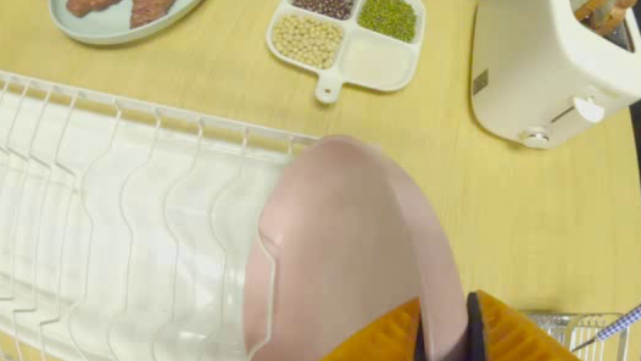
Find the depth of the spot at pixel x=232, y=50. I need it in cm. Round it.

Somewhere near 38 centimeters.

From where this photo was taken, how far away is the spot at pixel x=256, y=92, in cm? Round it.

Its depth is about 37 centimeters.

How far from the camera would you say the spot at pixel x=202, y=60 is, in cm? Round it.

The spot at pixel x=202, y=60 sits about 37 centimeters away.

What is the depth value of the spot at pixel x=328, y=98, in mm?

I'd say 371 millimeters.

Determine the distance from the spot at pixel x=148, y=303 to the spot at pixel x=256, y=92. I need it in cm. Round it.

Close to 24 centimeters.

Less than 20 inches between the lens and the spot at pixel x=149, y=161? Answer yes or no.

yes

